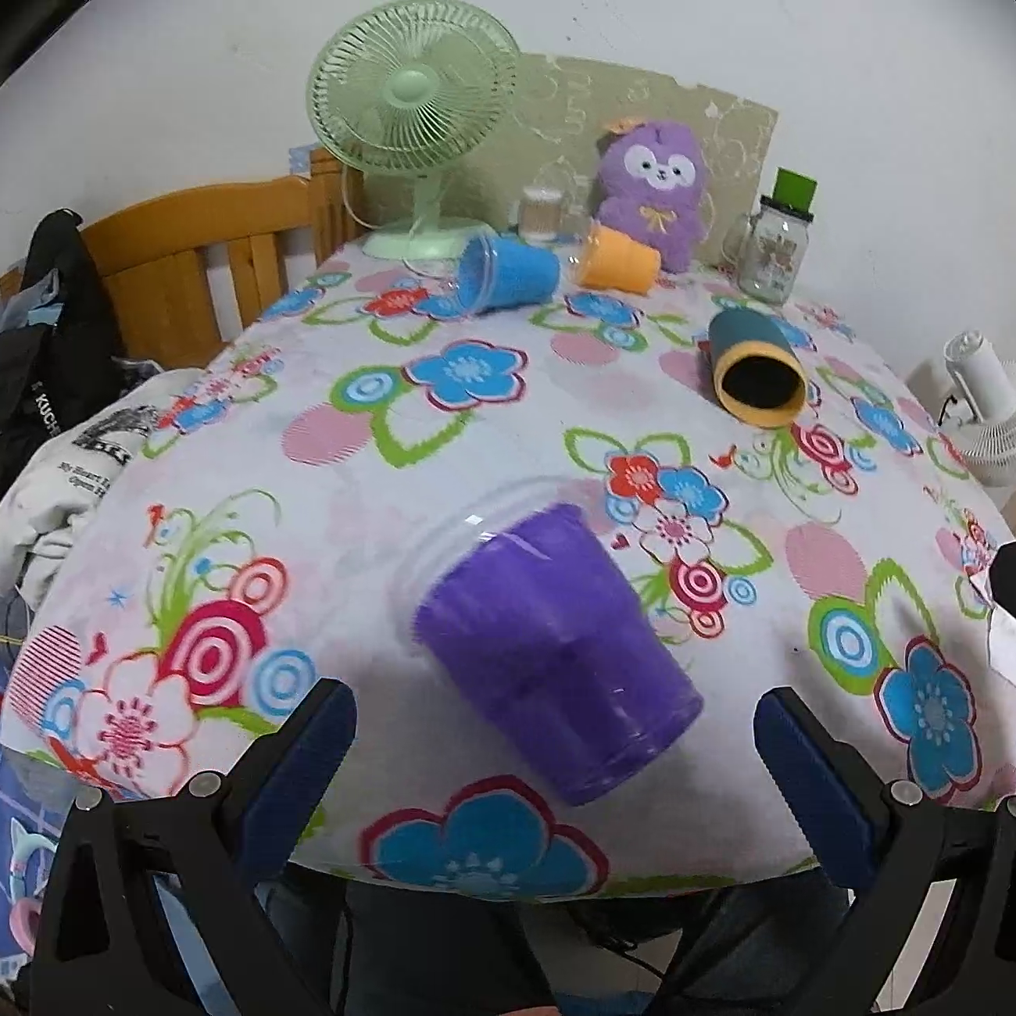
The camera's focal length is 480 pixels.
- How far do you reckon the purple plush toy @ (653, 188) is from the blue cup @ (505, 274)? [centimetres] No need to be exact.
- 30 cm
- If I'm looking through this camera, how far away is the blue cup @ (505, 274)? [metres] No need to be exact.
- 0.34 m
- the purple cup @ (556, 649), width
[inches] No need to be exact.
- 3 in
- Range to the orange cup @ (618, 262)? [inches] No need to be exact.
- 16 in
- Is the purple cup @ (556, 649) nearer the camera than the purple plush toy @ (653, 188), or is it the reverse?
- the purple cup
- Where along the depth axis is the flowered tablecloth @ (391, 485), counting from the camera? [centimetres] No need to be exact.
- 23 cm
